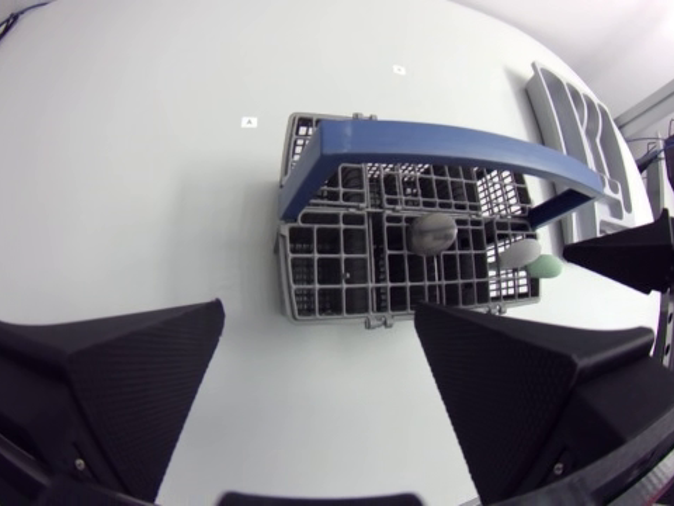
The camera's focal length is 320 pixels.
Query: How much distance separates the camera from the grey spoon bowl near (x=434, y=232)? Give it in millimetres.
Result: 199mm
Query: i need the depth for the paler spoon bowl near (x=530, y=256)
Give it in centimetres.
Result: 20.8cm
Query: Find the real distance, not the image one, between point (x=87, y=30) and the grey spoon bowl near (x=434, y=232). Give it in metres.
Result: 0.588m
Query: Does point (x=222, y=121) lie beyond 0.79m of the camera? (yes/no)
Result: no
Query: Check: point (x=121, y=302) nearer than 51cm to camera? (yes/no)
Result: yes
